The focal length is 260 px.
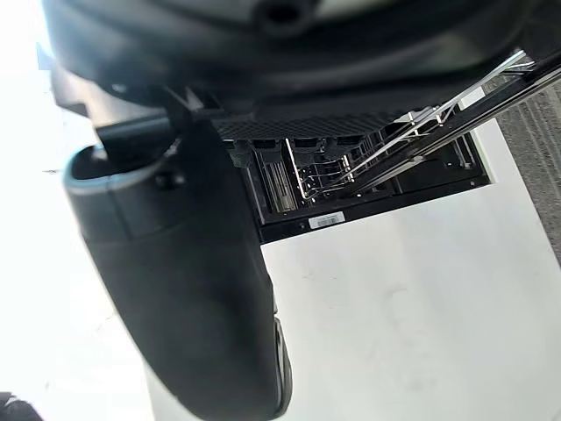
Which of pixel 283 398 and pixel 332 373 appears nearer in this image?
pixel 283 398

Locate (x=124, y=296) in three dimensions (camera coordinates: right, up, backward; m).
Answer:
(-0.031, -0.016, -0.051)

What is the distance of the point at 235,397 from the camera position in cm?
6.6

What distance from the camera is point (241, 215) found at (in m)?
0.062

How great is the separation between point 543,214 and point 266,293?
2.603 feet

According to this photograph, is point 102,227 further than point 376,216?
No

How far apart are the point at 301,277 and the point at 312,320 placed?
0.173 ft

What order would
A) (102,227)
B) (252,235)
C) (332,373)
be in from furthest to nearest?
(332,373) > (252,235) > (102,227)

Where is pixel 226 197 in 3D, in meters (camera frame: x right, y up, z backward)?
(-0.012, 0.004, -0.057)

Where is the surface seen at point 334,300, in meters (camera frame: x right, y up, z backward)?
(0.066, -0.112, -0.343)

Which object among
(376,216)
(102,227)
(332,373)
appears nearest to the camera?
(102,227)

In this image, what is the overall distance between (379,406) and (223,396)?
13.70 inches

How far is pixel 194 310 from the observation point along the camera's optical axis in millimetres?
54

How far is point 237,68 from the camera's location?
4.7 centimetres

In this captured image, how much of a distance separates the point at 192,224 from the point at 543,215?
81.2cm

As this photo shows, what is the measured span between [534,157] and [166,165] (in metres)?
0.820

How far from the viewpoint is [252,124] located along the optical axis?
69 millimetres

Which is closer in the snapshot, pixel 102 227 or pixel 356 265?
pixel 102 227

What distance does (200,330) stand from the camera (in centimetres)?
5.6

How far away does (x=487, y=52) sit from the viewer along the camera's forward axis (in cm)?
4.8

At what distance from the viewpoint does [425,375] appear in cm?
35.9

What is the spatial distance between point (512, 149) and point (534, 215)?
167 millimetres

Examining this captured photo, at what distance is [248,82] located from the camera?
0.049m
